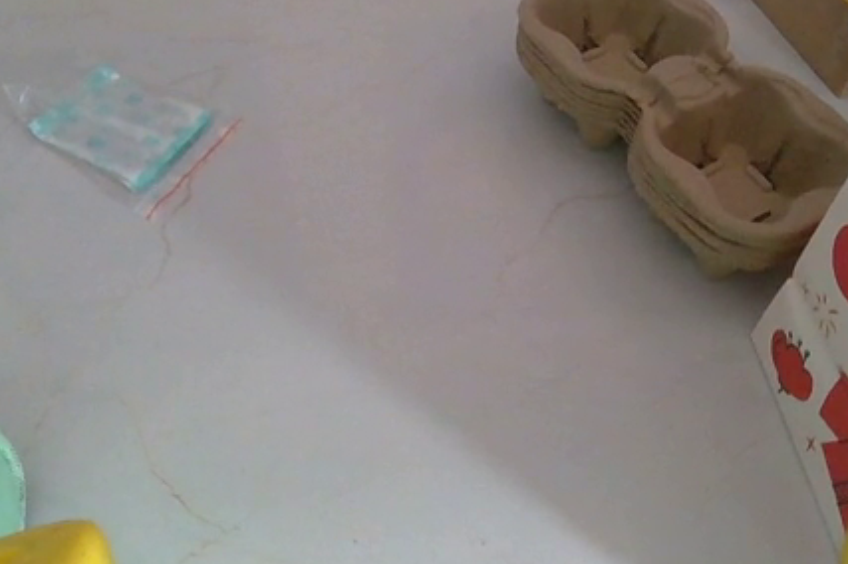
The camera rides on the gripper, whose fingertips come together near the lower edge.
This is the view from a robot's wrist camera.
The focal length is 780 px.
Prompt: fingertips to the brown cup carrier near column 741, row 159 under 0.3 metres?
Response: no

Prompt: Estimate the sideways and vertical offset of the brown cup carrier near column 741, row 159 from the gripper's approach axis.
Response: right by 0.152 metres, down by 0.061 metres

